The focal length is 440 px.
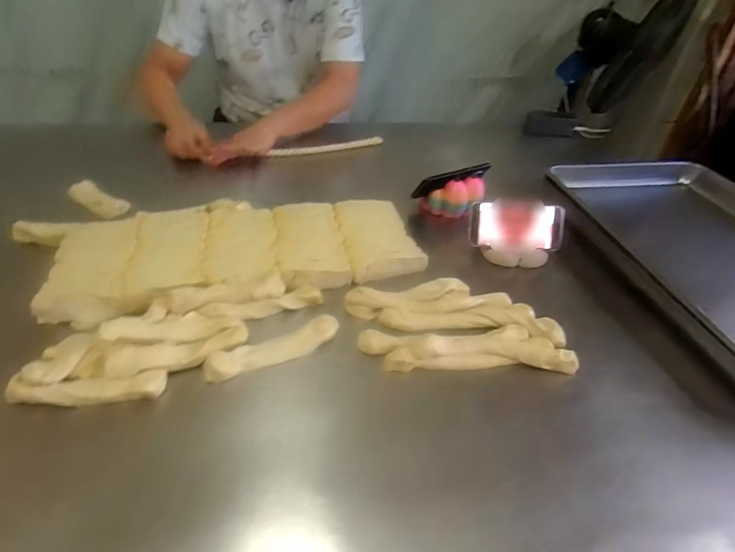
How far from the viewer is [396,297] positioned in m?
0.62

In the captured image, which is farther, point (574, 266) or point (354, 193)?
point (354, 193)

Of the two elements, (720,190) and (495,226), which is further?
(720,190)

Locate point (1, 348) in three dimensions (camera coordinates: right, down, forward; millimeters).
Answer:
(-840, 166, 1006)

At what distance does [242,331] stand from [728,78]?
1.90m

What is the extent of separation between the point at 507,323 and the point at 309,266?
0.29m

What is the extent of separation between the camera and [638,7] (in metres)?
1.64

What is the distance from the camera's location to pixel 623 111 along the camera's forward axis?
68.29 inches

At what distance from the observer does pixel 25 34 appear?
54.48 inches

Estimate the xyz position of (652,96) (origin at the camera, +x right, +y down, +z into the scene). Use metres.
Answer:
(1.062, -0.667, 1.633)

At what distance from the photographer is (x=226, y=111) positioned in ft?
4.20

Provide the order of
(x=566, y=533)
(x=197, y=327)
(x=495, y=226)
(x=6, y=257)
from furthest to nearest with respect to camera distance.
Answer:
(x=6, y=257) > (x=495, y=226) > (x=197, y=327) > (x=566, y=533)

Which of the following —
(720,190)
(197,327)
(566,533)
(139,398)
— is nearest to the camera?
(566,533)

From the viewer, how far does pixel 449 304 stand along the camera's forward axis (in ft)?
2.06

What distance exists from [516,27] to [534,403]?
1.68 metres

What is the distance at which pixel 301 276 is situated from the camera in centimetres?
64.4

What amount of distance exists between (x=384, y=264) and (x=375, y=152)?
99.6 cm

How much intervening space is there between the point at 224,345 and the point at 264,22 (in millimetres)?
935

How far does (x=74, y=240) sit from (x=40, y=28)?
116.3 cm

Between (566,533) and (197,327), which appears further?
(197,327)

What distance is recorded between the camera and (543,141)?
1301mm

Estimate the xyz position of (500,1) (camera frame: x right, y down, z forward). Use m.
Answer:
(0.515, -1.068, 1.704)

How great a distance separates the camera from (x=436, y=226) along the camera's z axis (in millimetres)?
871
